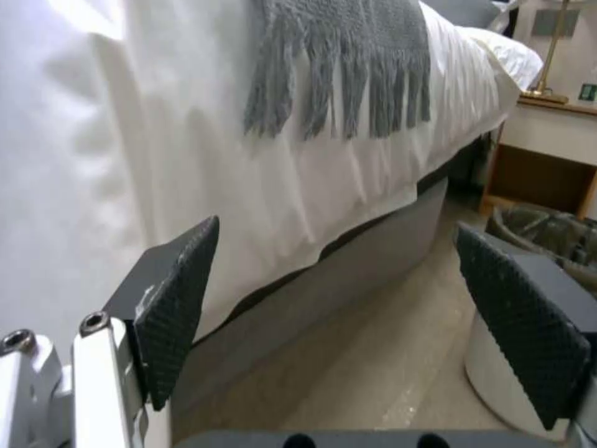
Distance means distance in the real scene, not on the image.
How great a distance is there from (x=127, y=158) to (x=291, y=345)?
52.0 cm

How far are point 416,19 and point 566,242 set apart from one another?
1.490 feet

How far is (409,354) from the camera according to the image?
2.125 ft

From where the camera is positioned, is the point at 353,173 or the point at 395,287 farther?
the point at 395,287

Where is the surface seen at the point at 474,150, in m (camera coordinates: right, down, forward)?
(0.922, -0.291, 1.553)

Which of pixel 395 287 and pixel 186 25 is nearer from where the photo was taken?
pixel 186 25

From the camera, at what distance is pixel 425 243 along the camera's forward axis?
991 mm

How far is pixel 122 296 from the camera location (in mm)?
80

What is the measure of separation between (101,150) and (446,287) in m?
0.934

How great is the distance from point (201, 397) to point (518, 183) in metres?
1.692

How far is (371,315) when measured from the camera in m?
0.737

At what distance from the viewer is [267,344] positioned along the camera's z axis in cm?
57.2

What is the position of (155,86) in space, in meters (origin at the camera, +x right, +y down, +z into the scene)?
(-0.089, -0.065, 0.189)

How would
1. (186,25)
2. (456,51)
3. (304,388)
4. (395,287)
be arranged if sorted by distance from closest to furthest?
(186,25), (304,388), (456,51), (395,287)

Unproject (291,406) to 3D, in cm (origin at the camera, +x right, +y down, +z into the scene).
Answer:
(-0.8, 22.9, 50.8)

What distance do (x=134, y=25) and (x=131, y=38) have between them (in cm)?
1.1

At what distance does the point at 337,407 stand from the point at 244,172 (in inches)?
15.43

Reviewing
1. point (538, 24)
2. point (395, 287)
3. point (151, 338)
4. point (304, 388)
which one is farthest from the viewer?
point (538, 24)

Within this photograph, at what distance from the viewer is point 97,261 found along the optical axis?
5.26 inches

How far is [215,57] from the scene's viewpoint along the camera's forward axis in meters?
0.225

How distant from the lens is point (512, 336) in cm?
9.0

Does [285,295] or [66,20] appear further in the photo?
[285,295]

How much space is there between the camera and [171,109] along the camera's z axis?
20.0 cm
